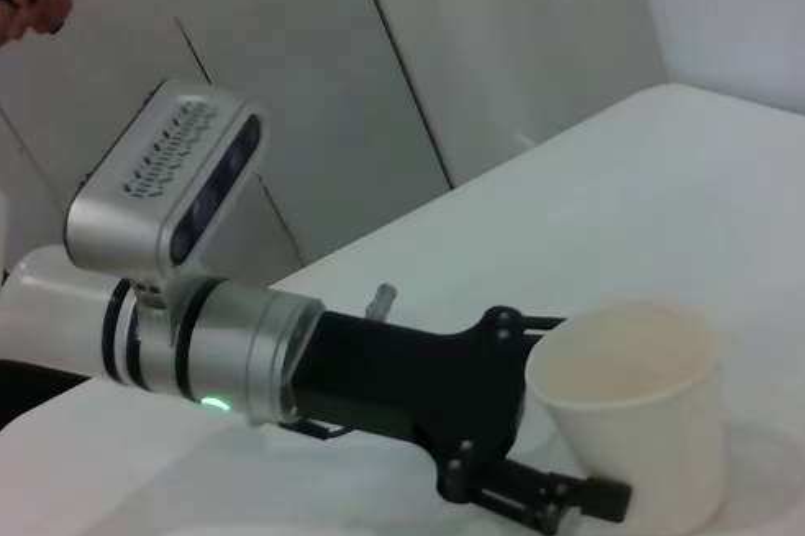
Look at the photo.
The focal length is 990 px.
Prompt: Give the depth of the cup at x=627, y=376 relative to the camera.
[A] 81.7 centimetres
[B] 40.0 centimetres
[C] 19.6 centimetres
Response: [B]

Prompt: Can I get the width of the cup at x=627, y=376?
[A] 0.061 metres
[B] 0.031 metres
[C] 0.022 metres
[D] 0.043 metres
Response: [A]

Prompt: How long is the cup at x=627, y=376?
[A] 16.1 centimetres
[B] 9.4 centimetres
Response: [B]

